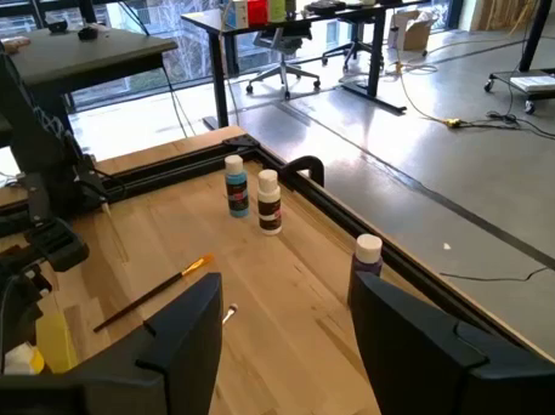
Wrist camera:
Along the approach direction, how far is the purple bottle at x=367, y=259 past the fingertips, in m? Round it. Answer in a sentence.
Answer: Along the tool axis, the purple bottle at x=367, y=259 sits beyond the tool tip by 0.29 m.
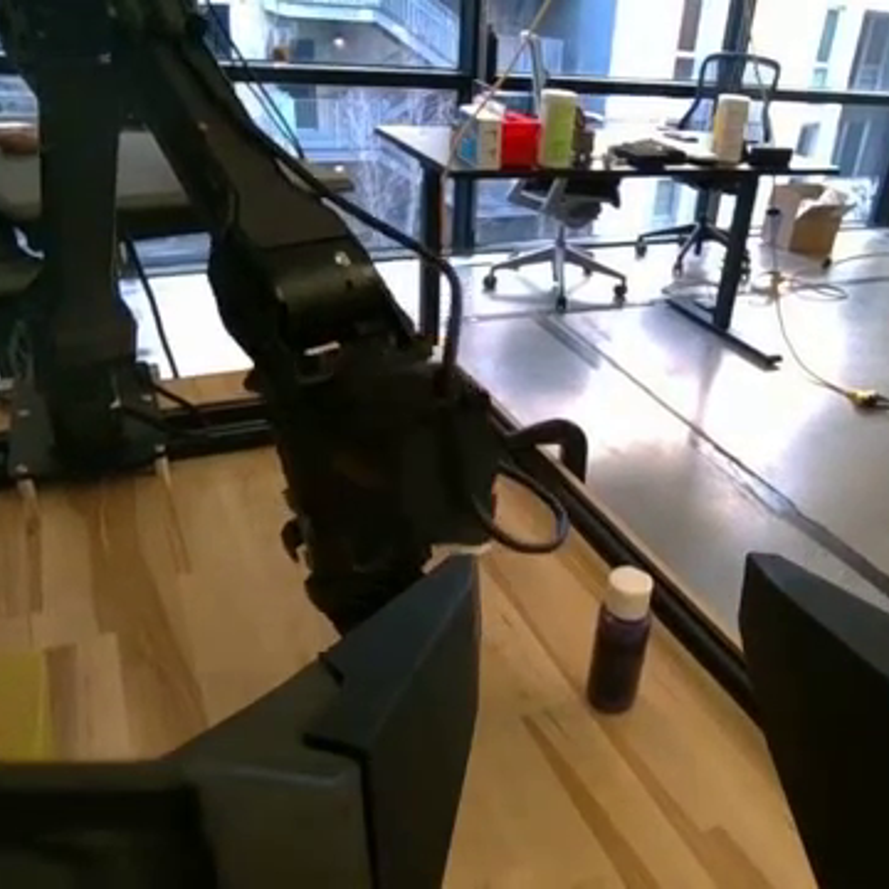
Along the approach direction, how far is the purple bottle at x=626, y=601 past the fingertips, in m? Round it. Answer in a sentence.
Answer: Along the tool axis, the purple bottle at x=626, y=601 sits beyond the tool tip by 0.32 m.
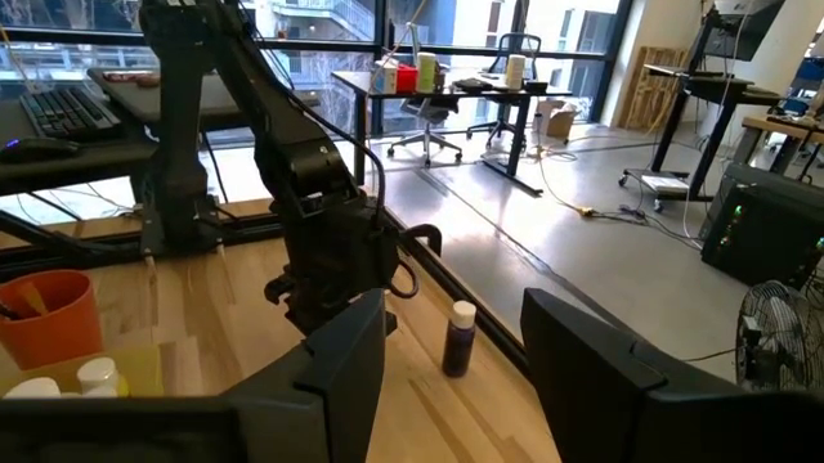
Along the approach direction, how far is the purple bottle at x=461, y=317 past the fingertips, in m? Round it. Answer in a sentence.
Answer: Along the tool axis, the purple bottle at x=461, y=317 sits beyond the tool tip by 0.32 m.
